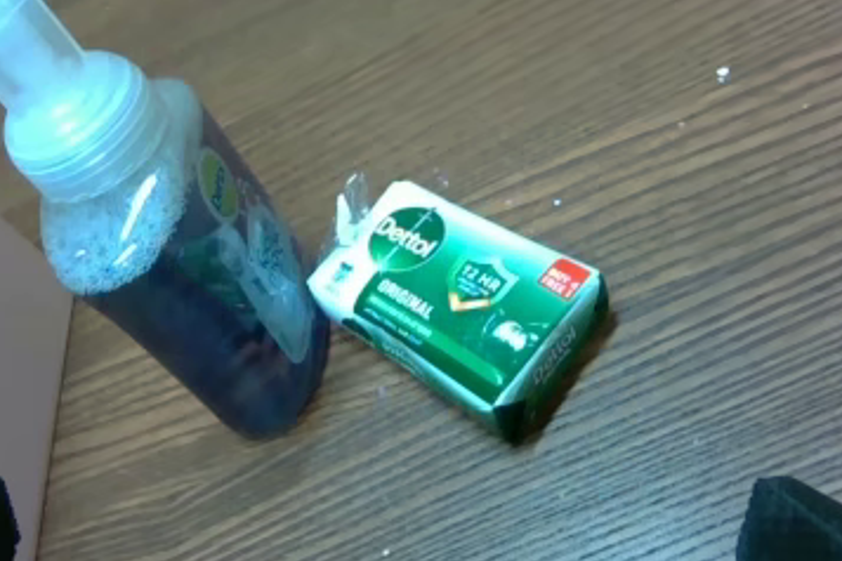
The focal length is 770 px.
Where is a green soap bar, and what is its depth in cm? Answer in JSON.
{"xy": [454, 293], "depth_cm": 23.9}
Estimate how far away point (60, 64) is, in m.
0.191
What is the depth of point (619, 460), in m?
0.215
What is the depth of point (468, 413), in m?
0.242
